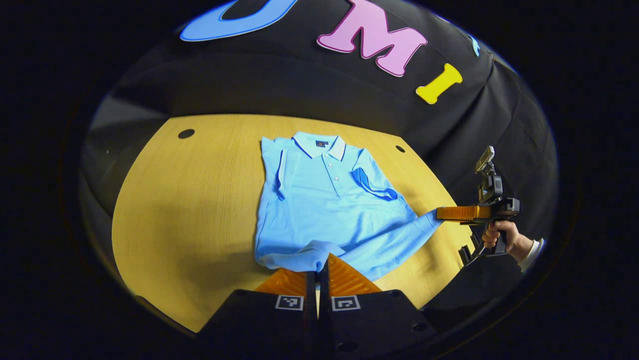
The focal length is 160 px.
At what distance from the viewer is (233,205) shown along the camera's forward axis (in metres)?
0.26

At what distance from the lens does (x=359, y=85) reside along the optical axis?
0.42 meters

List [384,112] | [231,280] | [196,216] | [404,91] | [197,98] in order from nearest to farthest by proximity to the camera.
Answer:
[231,280]
[196,216]
[197,98]
[404,91]
[384,112]

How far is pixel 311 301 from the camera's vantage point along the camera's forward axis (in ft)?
0.22

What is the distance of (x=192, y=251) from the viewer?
0.17 meters

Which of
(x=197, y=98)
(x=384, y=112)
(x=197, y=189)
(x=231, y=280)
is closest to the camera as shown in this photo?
(x=231, y=280)

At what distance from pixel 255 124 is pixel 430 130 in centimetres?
85.0

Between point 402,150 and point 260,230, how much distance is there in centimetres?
70.7

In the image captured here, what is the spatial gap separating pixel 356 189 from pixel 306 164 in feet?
0.45

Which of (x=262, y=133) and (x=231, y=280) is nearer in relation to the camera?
(x=231, y=280)

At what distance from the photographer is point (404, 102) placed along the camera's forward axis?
508 mm

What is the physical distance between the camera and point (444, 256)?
0.30m

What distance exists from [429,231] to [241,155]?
471mm

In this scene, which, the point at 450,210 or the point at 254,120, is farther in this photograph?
the point at 254,120

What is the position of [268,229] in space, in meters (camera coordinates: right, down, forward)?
(-0.081, 0.082, 0.241)

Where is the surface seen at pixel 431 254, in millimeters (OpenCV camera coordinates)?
(289, 203, 294)

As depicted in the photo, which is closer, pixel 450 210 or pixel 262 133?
pixel 450 210

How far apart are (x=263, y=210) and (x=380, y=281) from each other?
25.5cm

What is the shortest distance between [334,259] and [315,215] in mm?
163

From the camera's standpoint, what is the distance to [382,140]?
65.6 cm

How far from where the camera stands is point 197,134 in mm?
355

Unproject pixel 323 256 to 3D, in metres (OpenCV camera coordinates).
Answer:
(0.005, 0.071, 0.126)

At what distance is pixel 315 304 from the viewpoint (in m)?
0.06
